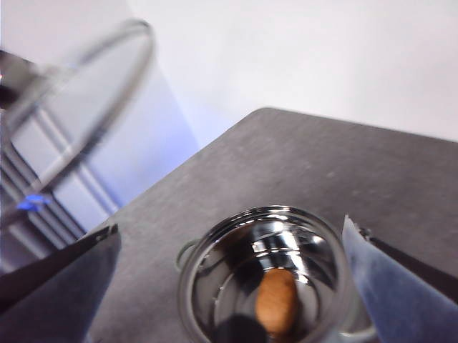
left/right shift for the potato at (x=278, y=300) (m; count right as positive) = 0.06
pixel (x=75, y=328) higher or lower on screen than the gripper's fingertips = lower
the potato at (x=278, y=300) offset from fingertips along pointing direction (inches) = 8
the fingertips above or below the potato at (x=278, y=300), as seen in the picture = above
